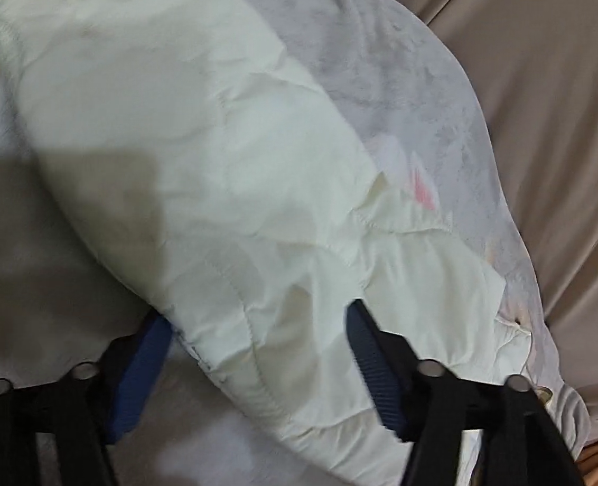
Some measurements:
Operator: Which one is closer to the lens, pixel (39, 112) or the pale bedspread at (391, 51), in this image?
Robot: Pixel (39, 112)
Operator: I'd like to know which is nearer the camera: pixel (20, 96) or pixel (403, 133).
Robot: Pixel (20, 96)
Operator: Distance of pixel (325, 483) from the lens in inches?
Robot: 5.2 in
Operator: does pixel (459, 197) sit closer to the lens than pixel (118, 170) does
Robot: No
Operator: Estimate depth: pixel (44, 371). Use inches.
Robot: 2.9 in
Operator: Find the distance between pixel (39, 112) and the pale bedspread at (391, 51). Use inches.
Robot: 11.7 in
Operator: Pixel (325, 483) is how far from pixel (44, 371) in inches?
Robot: 5.4 in
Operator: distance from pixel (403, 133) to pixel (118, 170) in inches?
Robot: 9.3 in
